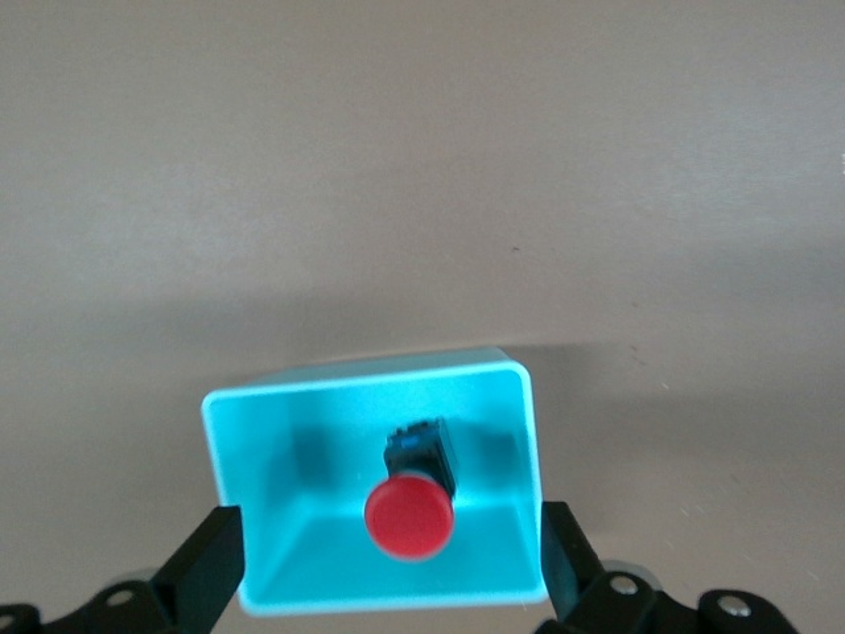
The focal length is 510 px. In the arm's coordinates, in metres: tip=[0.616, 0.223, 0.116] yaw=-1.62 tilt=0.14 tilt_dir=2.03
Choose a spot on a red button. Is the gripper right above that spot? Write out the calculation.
Red button: pixel (409, 515)
Where the gripper would land: (434, 400)
Error right in the image ≈ -0.003 m
Error up in the image ≈ -0.026 m
Image right, in the arm's axes = (cos(yaw), sin(yaw)) = (cos(-1.62), sin(-1.62)) = (-0.049, -0.999)
Image up, in the arm's axes = (-sin(yaw), cos(yaw)) = (0.999, -0.049)
Move = error right × image right + error up × image up = -0.003 × (-0.049, -0.999) + (-0.026) × (0.999, -0.049) = (-0.026, 0.004) m
New position = tip + move = (0.616, 0.223) + (-0.026, 0.004) = (0.590, 0.227) m
Length of the move = √((-0.026)² + 0.004²) = 0.026 m
Lined up (within 0.02 m)? 0.026 ≥ 0.02, so no
